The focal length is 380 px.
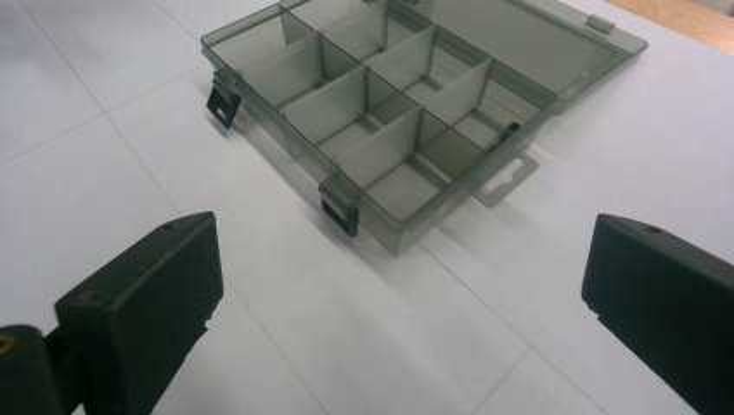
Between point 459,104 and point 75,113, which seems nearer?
point 459,104

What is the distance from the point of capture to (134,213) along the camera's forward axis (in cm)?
22.6

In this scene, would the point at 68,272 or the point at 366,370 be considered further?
the point at 68,272

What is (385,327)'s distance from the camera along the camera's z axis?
188mm

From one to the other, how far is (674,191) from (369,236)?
0.188m

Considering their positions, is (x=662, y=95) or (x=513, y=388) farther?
(x=662, y=95)

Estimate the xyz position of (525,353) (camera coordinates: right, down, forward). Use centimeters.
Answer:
(7.7, 7.0, 18.0)

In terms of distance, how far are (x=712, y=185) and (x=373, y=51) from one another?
244mm

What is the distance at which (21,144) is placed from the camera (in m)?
0.257

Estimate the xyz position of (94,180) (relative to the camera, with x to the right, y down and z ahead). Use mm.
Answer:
(-174, -18, 240)

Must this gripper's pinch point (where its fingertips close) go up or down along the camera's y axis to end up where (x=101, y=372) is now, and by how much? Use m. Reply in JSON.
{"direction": "down", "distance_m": 0.017}

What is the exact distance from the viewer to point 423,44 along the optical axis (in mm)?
255

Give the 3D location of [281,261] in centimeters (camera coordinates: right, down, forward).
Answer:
(-4.6, 3.0, 20.8)

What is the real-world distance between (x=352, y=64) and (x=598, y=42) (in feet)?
0.678

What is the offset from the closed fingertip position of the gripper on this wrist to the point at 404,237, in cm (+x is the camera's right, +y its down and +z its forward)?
(1.0, 0.6, 7.2)

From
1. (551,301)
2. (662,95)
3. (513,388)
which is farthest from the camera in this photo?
(662,95)

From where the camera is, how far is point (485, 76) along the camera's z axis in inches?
9.47

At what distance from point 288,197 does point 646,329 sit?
18.8cm

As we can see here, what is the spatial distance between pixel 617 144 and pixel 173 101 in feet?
1.026

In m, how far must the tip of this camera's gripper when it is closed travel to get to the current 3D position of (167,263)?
0.063

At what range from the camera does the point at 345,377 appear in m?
0.176

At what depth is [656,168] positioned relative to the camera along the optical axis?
0.236m

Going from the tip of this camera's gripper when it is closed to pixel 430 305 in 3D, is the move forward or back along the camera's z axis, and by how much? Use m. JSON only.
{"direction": "forward", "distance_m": 0.081}

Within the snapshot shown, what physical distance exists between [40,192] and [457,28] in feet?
1.073

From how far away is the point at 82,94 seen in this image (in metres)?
0.283

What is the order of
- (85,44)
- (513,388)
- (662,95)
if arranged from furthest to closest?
(85,44), (662,95), (513,388)

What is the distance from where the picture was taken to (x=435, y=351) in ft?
0.594
